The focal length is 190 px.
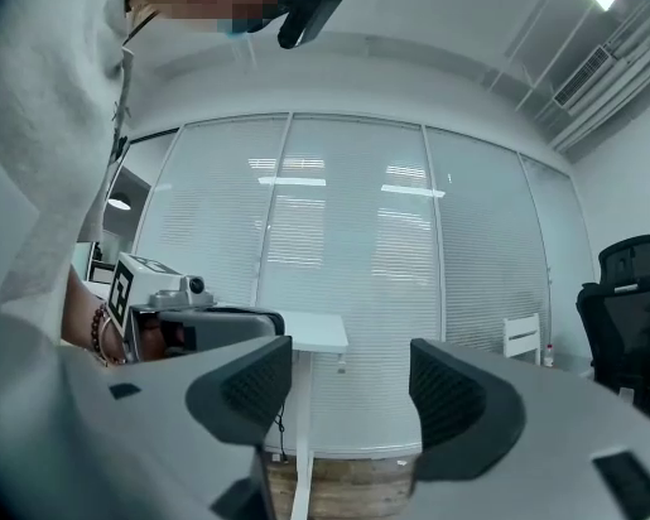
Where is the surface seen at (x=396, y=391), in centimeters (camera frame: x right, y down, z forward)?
(39.9, 79.3, 97.8)

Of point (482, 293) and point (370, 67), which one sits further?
point (370, 67)

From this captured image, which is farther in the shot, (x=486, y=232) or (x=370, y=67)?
(x=370, y=67)

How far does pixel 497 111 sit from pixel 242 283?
315.6 cm

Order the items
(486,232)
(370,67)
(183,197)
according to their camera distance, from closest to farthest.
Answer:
(486,232)
(183,197)
(370,67)

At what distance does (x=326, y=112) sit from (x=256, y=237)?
1.134 m

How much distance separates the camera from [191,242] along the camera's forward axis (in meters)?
1.191

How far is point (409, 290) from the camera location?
107.4 centimetres

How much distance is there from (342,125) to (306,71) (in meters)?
0.922

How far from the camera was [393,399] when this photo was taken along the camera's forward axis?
971 millimetres

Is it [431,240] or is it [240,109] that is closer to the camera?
[431,240]

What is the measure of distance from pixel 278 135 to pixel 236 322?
5.225 feet

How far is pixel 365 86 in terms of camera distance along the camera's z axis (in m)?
1.382

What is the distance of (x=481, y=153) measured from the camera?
1.229 meters

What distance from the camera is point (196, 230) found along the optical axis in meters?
1.206

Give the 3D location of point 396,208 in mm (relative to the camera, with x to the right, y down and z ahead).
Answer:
(470, -335, 1170)

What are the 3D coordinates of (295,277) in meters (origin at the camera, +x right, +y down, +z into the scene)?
(-0.171, 0.100, 1.131)

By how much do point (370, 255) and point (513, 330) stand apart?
3.641 feet

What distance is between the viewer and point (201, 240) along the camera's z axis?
3.913 feet

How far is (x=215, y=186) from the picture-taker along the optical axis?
49.64 inches

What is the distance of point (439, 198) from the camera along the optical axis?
3.801ft

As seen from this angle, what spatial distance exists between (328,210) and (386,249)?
443 mm

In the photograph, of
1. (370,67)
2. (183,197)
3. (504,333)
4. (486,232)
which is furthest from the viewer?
(370,67)
